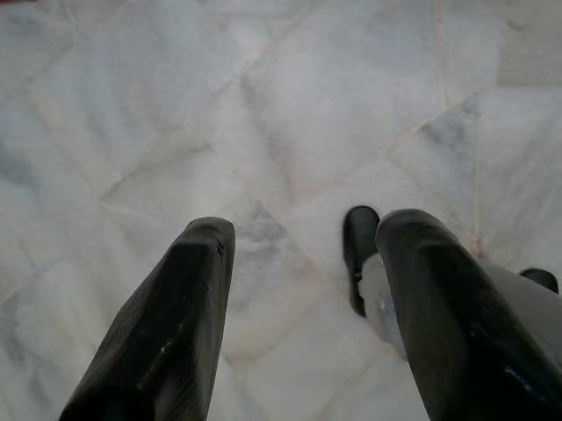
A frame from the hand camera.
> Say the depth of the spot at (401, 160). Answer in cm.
59.6
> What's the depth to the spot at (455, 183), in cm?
58.8
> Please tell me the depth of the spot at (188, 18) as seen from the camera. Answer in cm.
63.8
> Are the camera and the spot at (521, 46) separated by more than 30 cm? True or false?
True
